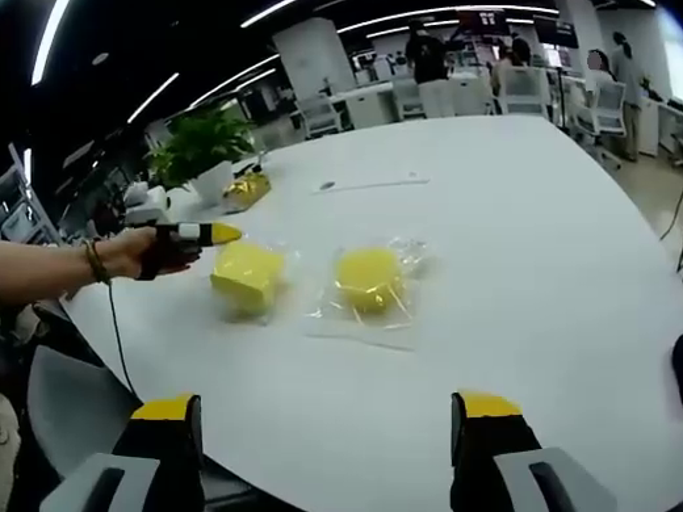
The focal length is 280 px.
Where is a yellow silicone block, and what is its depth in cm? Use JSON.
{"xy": [368, 271], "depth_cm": 31.8}
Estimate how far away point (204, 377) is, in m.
0.330
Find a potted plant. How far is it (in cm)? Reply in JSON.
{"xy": [208, 142], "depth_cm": 75.8}
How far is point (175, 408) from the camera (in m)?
0.086
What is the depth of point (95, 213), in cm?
401.3
